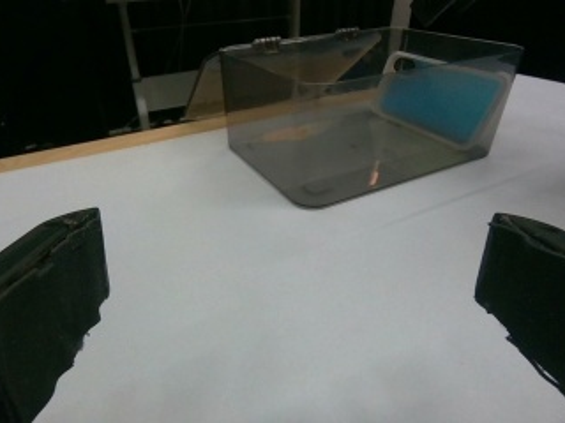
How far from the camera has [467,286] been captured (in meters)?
0.237

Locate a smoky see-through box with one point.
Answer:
[306, 133]

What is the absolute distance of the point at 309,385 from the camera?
179 millimetres

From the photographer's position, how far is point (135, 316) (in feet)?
0.696

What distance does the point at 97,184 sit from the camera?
34.0 cm

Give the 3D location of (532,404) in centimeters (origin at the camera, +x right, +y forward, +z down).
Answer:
(10.9, 17.5, 8.5)

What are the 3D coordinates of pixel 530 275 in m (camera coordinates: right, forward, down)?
(0.050, 0.081, 0.013)

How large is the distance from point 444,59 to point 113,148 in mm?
380

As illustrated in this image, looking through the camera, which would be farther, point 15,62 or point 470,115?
point 15,62

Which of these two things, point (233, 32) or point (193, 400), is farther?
point (233, 32)

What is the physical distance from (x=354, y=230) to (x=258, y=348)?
12.2 centimetres

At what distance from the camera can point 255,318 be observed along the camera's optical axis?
212 millimetres

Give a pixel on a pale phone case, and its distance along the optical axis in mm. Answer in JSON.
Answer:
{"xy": [444, 101], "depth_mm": 315}

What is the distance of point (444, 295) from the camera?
23.0 centimetres

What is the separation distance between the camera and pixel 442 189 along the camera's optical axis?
0.333 metres

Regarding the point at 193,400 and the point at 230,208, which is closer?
the point at 193,400

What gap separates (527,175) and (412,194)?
11.6cm

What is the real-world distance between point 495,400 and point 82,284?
18.1cm

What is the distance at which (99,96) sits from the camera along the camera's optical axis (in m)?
1.520
